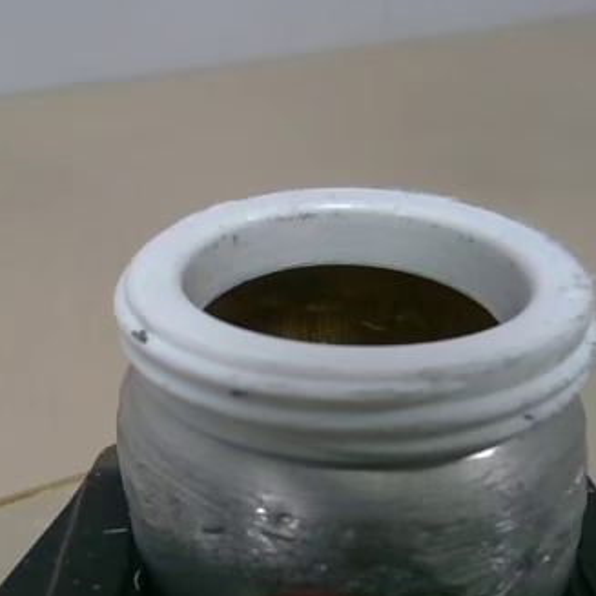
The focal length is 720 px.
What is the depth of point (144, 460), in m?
0.06
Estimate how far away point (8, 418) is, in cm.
23.6
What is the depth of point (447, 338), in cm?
7.1
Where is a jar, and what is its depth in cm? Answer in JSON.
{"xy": [350, 420], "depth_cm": 5.2}
